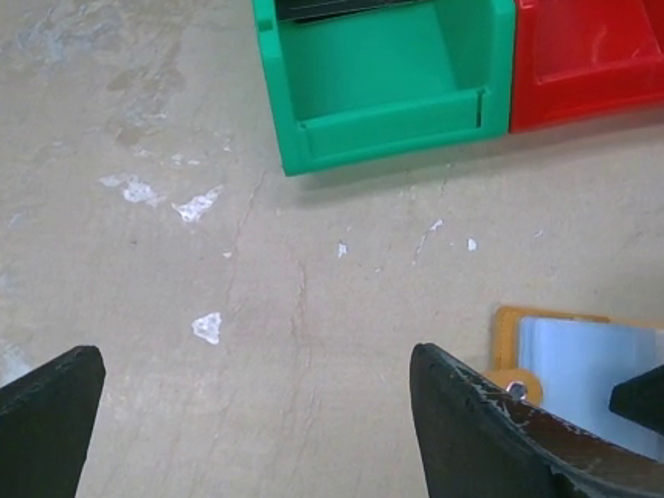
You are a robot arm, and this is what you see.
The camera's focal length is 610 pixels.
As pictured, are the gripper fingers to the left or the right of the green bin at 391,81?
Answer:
left
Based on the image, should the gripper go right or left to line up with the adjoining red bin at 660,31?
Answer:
right
